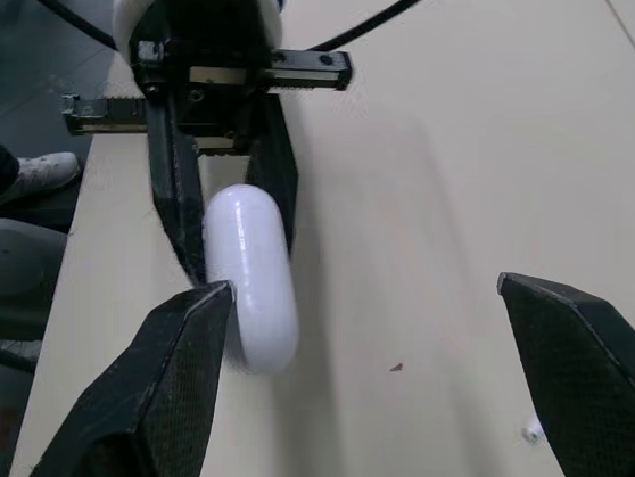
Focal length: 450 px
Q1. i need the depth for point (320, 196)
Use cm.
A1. 25.3 centimetres.

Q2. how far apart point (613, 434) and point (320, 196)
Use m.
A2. 0.202 metres.

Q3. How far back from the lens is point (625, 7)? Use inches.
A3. 14.6 inches.

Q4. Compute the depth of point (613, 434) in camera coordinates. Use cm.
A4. 6.2 centimetres.

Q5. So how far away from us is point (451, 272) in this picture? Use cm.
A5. 23.4 centimetres.

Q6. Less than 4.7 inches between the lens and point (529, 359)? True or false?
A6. True.

